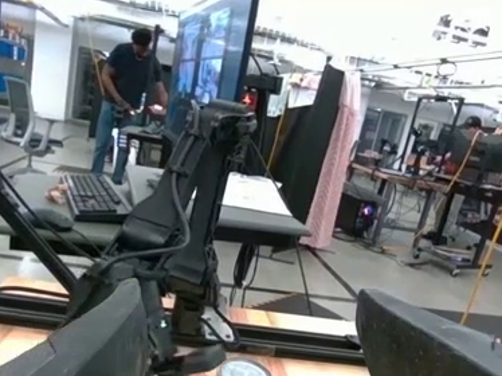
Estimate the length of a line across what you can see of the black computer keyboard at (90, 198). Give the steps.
Physical size ≈ 15.1 cm
Opposite edges: (67, 198), (122, 198)
Apparent size = 122 - 67 = 55 px
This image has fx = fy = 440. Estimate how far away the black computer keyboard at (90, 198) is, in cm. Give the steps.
Depth = focal length × physical size / apparent size = 440 × 15.1 / 55 = 120.8 cm
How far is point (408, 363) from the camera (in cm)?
8.3
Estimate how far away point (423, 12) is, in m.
5.01
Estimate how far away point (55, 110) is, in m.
5.14
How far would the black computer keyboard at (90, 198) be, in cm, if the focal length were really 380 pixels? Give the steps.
Depth = focal length × physical size / apparent size = 380 × 15.1 / 55 = 104.3 cm
